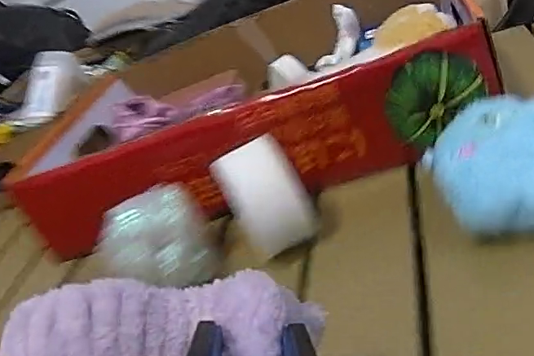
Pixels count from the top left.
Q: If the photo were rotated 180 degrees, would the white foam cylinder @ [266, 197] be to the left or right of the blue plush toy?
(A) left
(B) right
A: B
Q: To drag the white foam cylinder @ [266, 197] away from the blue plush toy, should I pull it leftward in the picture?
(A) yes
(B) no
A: A
